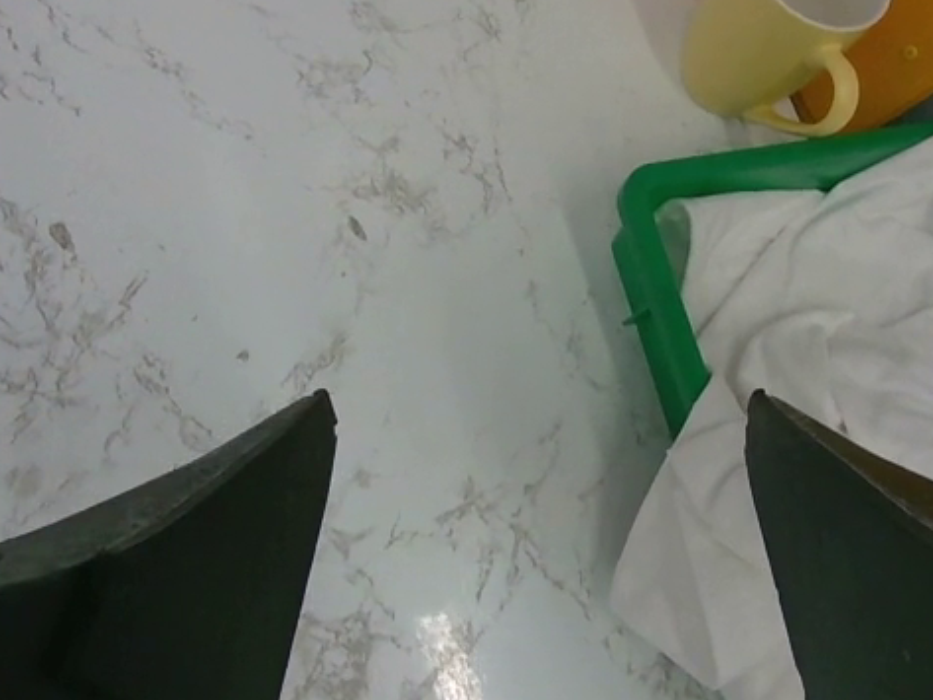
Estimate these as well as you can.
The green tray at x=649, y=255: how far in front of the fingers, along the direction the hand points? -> 16.2 centimetres
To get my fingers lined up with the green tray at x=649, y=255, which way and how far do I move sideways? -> 5.0 centimetres to the right
